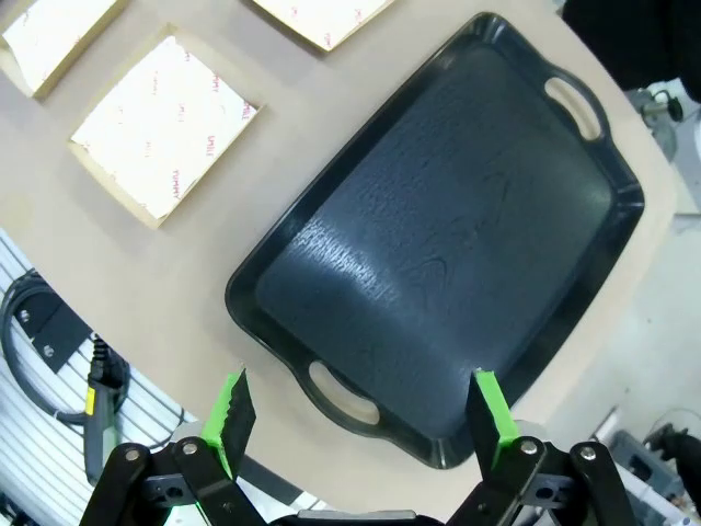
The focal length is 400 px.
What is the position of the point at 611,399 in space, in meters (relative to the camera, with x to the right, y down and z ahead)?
(1.235, 0.612, 1.573)

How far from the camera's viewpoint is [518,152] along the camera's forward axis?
14.25 inches

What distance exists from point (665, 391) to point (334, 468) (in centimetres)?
220.7

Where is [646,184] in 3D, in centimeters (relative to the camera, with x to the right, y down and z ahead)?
(36.5, -11.0, 39.7)

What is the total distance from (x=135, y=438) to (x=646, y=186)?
0.763 meters

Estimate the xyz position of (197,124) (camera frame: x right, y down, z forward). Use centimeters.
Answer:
(-14.0, -13.1, 31.7)

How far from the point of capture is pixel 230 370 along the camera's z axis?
0.343 m

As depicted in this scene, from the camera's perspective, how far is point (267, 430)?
1.160 feet

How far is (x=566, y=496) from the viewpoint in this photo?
8.2 cm

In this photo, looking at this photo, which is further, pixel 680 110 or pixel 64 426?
pixel 680 110

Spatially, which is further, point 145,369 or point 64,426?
point 64,426

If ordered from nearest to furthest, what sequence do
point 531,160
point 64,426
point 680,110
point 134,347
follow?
point 134,347 < point 531,160 < point 64,426 < point 680,110

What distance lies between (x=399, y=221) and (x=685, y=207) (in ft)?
6.066

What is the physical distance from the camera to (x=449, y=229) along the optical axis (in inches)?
14.02

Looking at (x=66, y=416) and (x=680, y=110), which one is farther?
(x=680, y=110)

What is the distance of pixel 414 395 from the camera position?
1.210ft

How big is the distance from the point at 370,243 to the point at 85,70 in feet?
1.091

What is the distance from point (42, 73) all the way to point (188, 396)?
366 mm

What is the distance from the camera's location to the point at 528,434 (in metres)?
0.097

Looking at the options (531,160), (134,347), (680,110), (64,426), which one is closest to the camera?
(134,347)

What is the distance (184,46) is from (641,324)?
201.3 cm

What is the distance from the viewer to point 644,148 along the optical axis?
39.1 cm

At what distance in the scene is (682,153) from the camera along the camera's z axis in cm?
122.4
